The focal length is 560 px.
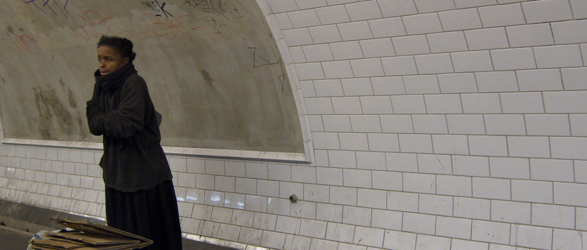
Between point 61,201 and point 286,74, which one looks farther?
point 61,201

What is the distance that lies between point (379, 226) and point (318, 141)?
800 millimetres

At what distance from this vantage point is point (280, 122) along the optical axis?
4.65 m

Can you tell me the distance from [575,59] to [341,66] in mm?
1494

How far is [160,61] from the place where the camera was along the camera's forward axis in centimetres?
531

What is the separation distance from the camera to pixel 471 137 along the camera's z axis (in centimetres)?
370

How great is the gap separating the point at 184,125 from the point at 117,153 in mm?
1551

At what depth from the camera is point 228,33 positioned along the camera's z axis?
4595 mm

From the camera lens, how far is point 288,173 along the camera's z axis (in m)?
4.62

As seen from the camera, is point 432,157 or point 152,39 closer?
point 432,157

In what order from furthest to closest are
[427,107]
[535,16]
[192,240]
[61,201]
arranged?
[61,201] → [192,240] → [427,107] → [535,16]

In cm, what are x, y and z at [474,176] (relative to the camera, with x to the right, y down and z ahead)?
(118, 34, 374)

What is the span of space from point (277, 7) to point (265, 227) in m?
1.81

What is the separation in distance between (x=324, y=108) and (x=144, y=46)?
6.67 ft

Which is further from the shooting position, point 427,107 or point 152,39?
point 152,39

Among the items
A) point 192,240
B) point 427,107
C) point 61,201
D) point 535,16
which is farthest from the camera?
point 61,201

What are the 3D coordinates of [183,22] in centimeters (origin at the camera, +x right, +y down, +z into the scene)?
(-95, -88, 481)

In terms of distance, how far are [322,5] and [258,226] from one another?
6.31 ft

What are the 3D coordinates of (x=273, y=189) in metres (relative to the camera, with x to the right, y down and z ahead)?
(-0.17, 0.54, 4.71)

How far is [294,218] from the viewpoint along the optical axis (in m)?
4.57

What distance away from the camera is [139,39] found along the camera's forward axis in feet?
17.4

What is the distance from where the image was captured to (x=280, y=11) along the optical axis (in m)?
4.15

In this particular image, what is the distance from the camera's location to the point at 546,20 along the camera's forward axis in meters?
3.21
